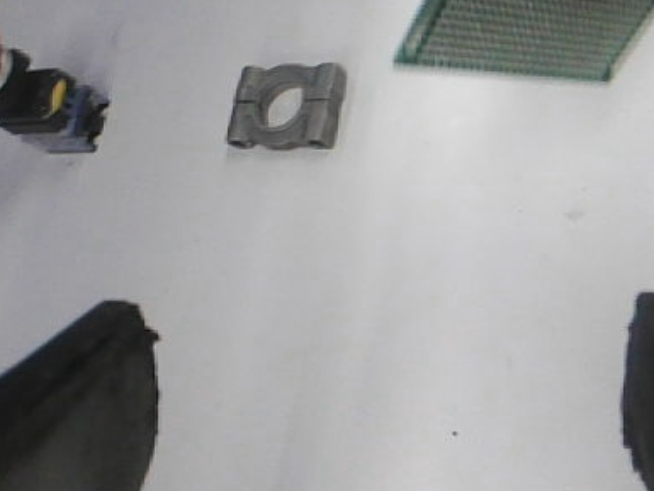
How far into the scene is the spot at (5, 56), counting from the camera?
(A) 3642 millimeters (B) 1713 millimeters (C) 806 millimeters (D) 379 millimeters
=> D
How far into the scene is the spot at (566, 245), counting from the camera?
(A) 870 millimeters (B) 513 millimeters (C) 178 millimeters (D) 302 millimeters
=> D
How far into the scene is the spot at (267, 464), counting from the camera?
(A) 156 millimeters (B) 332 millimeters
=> B
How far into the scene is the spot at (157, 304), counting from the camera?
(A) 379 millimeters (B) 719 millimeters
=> A
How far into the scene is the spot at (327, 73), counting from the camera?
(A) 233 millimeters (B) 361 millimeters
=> B
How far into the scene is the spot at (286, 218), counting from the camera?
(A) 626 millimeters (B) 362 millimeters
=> B
